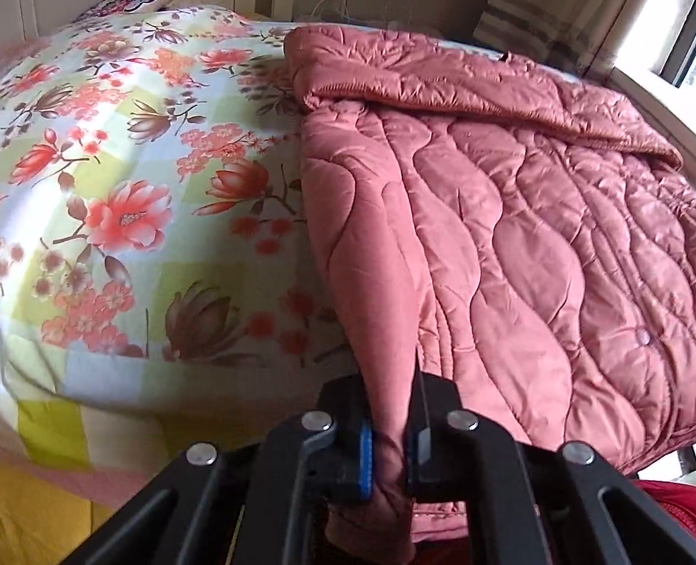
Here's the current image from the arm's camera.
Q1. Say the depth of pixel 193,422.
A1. The estimated depth of pixel 193,422 from the camera is 0.177 metres.

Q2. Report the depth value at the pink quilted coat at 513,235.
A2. The estimated depth of the pink quilted coat at 513,235 from the camera is 0.196 metres.

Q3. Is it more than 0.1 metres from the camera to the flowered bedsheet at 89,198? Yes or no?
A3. Yes.

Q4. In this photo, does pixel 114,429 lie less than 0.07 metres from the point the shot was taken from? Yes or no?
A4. No.

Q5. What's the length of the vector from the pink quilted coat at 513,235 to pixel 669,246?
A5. A string stretched from the pink quilted coat at 513,235 to pixel 669,246 would measure 0.139 metres.

